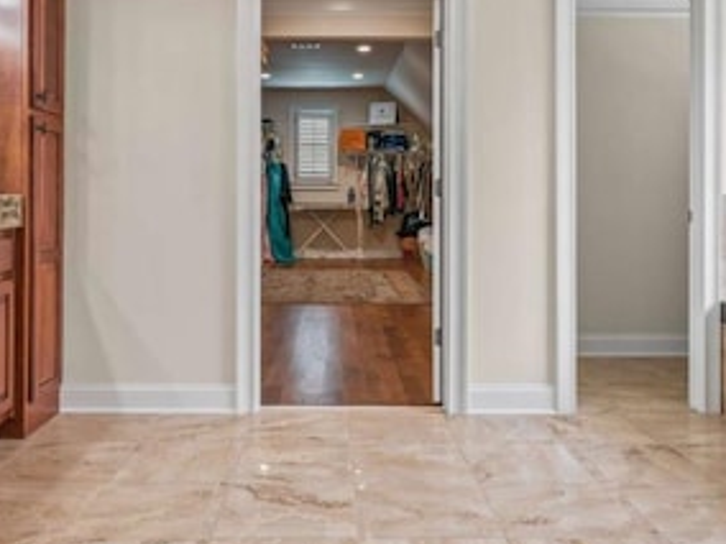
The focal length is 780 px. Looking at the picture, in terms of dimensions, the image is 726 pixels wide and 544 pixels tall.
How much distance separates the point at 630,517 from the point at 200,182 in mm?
2128

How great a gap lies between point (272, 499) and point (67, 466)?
0.82 metres

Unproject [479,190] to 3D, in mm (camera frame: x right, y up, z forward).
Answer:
(511, 369, 3426)

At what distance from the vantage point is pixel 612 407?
12.0 ft

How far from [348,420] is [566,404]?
3.14ft

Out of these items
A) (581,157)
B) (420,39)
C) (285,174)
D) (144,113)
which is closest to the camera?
(144,113)

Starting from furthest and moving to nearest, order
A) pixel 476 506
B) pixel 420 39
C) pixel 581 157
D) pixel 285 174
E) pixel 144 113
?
pixel 285 174, pixel 420 39, pixel 581 157, pixel 144 113, pixel 476 506

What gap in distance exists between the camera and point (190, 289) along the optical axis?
3.48 m

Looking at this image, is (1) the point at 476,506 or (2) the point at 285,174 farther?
(2) the point at 285,174

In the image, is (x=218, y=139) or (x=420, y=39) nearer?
(x=218, y=139)

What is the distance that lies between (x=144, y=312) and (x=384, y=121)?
6.91m

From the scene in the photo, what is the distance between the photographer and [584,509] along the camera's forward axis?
2515 millimetres

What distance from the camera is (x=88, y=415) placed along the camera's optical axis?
11.4ft

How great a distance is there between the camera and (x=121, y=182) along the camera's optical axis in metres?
3.42

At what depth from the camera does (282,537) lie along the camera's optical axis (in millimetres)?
2309

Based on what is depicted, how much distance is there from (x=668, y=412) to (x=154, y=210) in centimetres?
244

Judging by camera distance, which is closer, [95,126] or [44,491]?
[44,491]

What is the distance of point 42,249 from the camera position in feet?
10.5

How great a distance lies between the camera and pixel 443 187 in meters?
3.47

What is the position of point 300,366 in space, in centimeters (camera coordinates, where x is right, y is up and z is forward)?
(-35, -51, 442)

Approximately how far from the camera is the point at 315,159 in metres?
10.1

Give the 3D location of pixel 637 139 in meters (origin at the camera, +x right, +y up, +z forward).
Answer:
(1.68, 0.82, 4.73)

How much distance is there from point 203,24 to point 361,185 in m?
6.63
